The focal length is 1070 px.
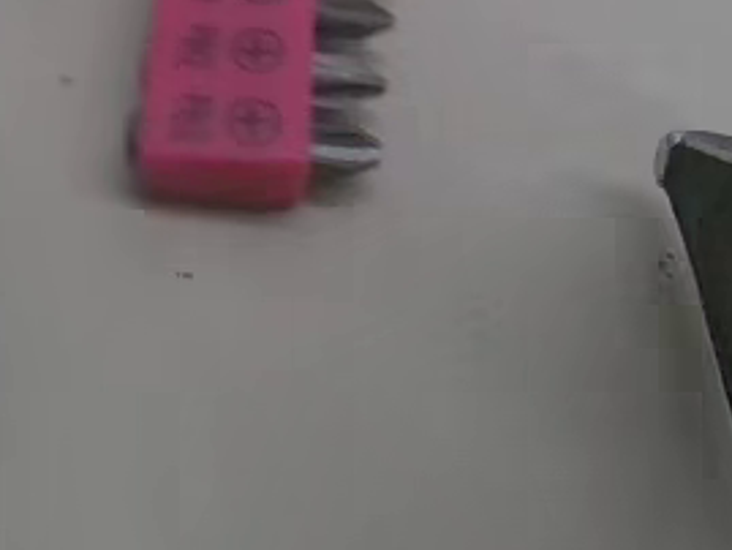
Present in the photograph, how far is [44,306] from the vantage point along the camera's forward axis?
0.312ft

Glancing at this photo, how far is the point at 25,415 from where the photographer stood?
0.300ft

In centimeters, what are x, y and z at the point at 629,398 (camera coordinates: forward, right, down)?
(10.3, 2.3, 1.1)

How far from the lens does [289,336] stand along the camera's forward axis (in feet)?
0.324

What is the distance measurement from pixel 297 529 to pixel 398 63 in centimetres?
4.7

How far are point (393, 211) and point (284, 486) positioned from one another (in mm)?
28

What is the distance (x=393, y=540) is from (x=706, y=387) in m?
0.033

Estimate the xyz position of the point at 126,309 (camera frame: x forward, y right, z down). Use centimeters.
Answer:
(9.7, -2.2, 0.3)

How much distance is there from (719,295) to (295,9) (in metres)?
0.046

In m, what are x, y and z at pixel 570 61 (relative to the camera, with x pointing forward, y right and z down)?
(0.113, 0.021, -0.022)

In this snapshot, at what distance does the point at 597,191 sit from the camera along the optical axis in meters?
0.109

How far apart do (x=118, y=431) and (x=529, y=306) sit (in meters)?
0.040

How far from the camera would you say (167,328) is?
0.320ft

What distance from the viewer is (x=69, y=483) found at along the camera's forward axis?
0.295 feet

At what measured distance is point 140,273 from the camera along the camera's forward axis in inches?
3.89

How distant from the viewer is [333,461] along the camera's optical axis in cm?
9.5

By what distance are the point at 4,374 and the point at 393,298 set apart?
0.036 meters

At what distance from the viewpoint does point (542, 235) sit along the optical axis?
0.106 meters
